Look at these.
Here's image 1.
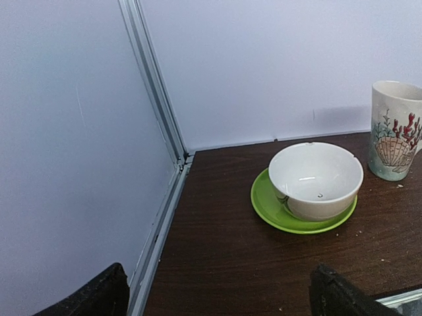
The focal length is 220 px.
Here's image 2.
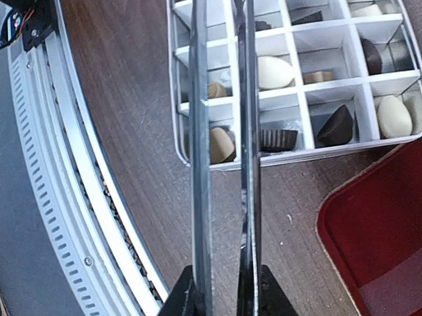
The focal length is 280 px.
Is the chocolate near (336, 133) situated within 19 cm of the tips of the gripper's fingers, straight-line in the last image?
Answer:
yep
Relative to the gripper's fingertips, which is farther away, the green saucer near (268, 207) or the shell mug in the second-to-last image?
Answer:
shell mug
